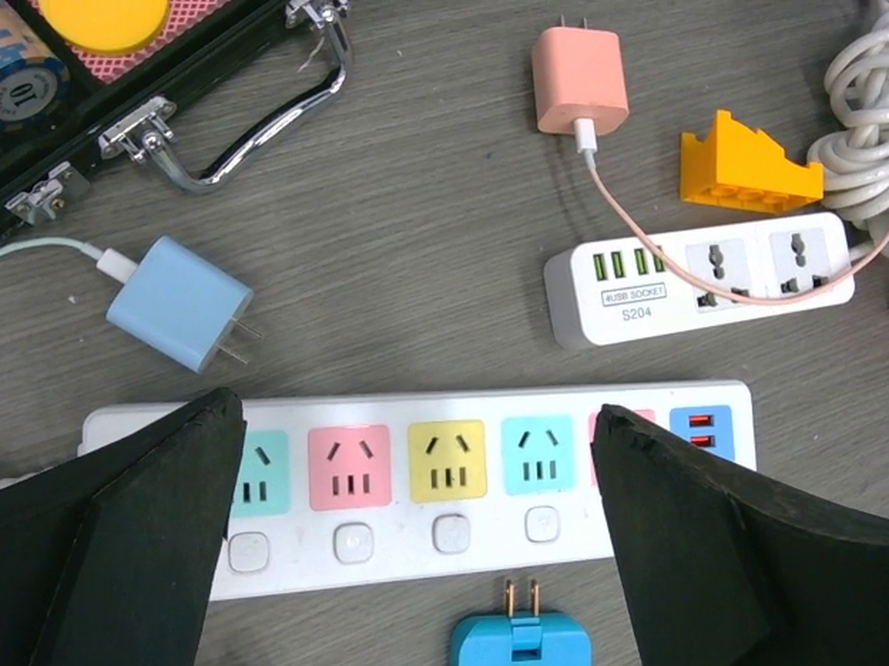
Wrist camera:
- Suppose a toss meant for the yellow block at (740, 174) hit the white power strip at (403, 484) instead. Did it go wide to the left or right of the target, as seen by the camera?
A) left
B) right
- A
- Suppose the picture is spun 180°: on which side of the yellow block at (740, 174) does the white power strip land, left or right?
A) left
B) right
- B
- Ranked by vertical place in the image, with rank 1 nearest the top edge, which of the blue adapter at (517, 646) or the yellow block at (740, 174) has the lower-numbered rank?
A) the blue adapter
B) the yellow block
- B
